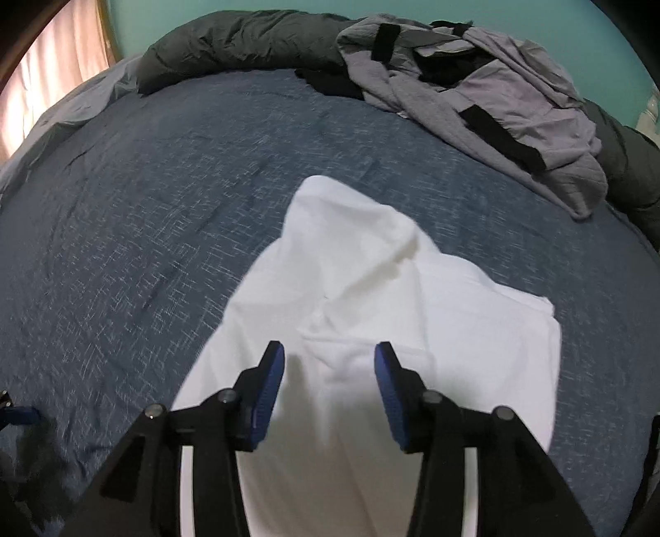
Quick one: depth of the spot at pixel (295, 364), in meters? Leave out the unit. 0.133
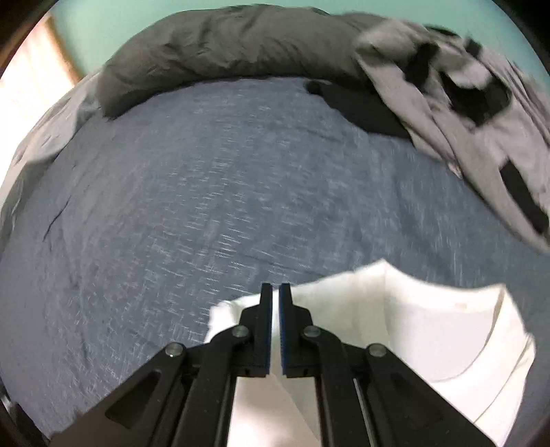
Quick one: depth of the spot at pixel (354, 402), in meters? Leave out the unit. 0.042
